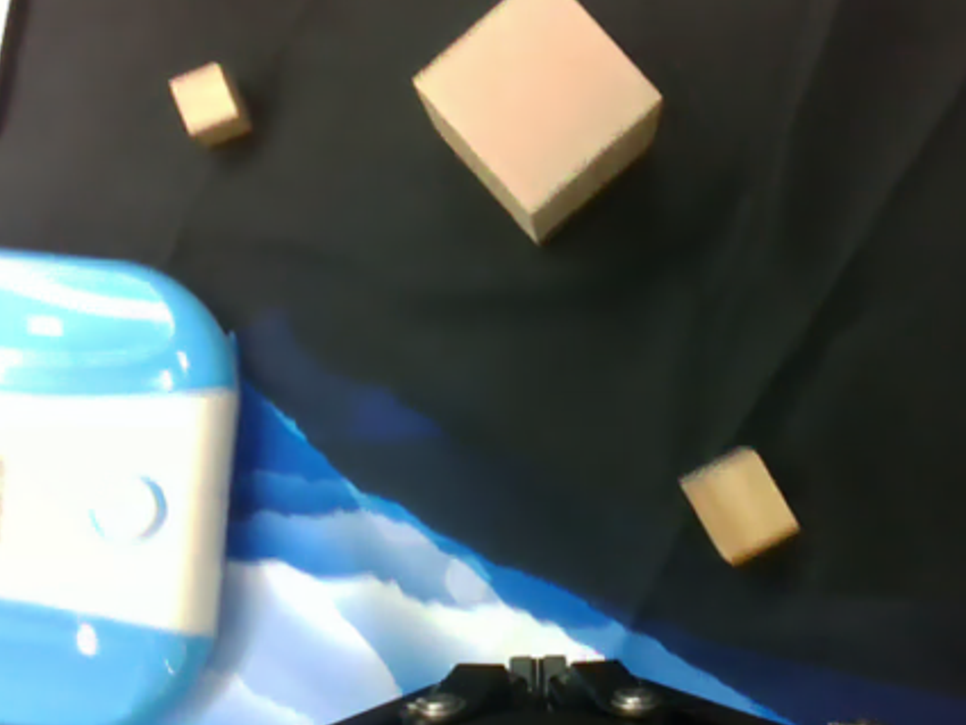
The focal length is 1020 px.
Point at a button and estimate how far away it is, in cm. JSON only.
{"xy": [128, 514], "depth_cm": 36.4}
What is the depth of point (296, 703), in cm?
39.0
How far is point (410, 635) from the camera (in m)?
0.391
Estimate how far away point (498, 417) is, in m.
0.393
